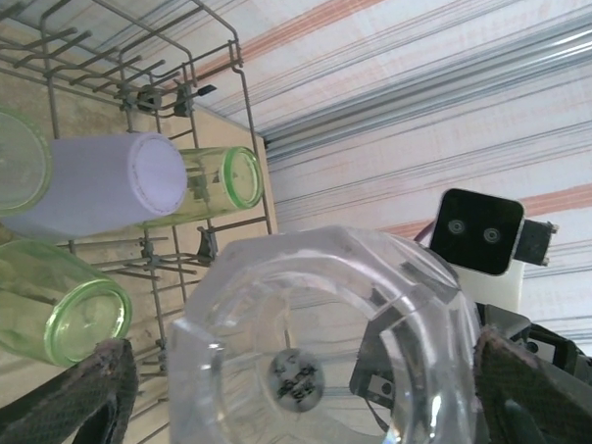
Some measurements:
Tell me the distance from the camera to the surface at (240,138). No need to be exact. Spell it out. Seven hundred thirty-five millimetres
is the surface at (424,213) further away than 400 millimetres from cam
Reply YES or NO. YES
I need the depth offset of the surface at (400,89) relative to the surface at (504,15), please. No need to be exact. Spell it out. One hundred seventy-five millimetres
